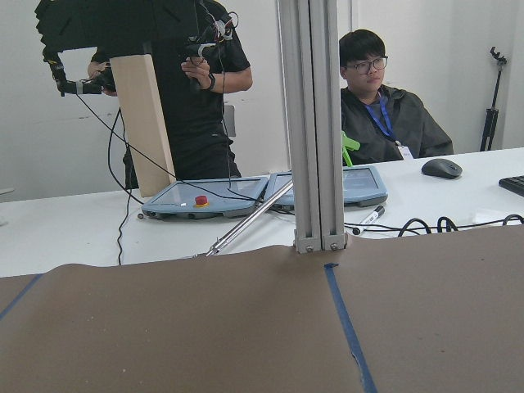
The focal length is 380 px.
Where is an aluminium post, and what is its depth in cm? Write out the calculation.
Position in the image: (313, 124)
Edge pixels: (288, 126), (340, 124)
Size in pixels = √((340 − 288)² + (126 − 124)²) = 52 px
Physical size ≈ 6.2 cm
Distance from the camera = focal length × physical size / size in pixels = 380 × 6.2 / 52 = 45.3 cm
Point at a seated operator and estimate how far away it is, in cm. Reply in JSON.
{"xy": [381, 106], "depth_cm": 160.6}
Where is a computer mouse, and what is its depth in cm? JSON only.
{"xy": [441, 169], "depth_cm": 104.6}
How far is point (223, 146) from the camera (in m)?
1.43
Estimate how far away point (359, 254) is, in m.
0.50
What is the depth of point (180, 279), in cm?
49.0
